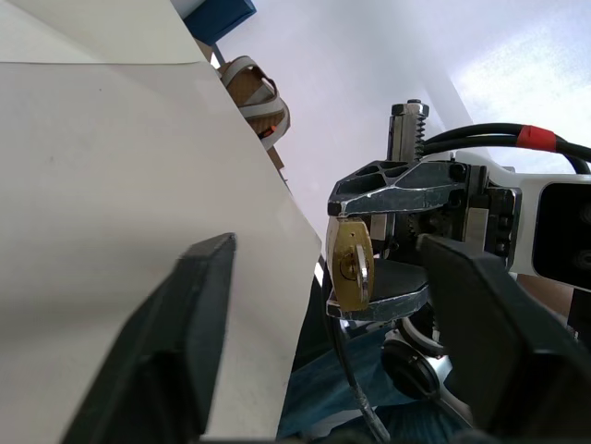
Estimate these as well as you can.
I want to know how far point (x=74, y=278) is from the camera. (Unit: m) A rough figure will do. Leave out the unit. 0.23
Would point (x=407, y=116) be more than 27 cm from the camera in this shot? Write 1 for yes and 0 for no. 0
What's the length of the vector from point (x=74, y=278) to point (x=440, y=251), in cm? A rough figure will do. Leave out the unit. 23
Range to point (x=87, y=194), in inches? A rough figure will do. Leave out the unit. 11
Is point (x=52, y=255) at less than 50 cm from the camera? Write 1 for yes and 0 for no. 1
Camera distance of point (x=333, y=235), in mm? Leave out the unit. 108
